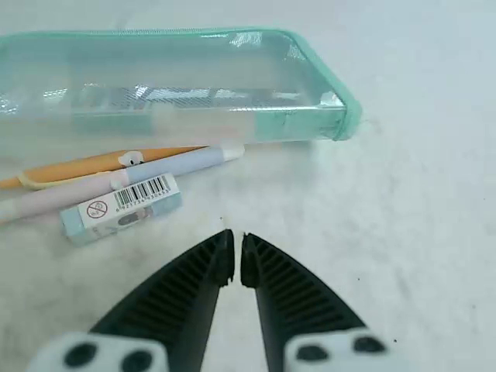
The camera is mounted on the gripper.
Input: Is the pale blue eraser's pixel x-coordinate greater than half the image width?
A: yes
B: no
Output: B: no
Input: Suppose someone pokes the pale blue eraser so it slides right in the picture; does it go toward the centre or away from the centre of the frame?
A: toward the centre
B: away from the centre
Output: A: toward the centre
